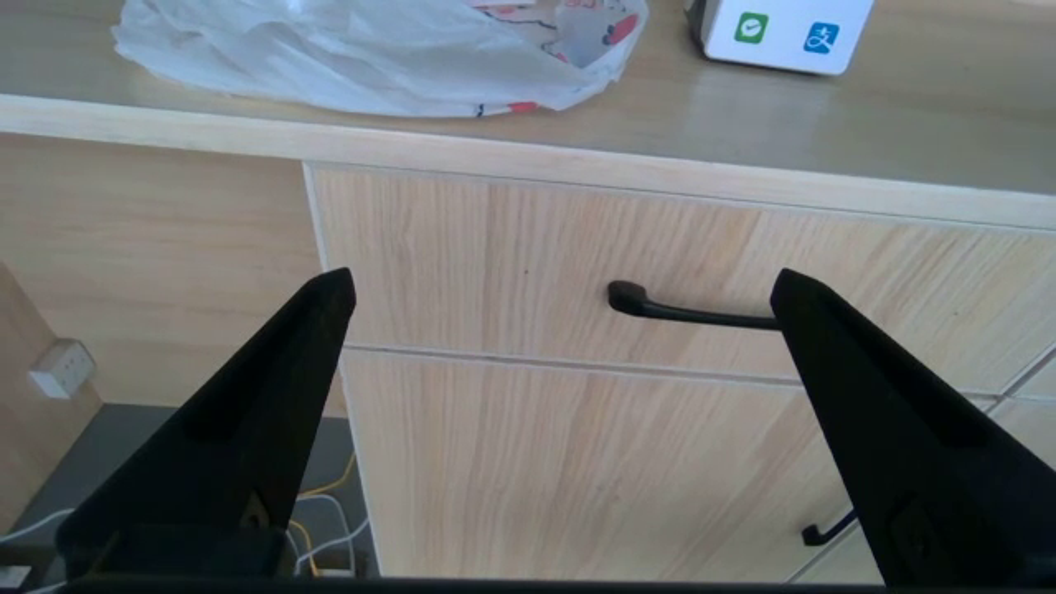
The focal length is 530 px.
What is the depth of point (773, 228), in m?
0.289
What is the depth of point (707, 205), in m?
0.279
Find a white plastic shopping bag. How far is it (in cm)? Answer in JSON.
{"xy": [380, 56], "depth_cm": 22.3}
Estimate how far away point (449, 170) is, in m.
0.265
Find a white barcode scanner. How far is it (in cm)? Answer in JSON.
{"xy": [784, 30], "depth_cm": 33.3}
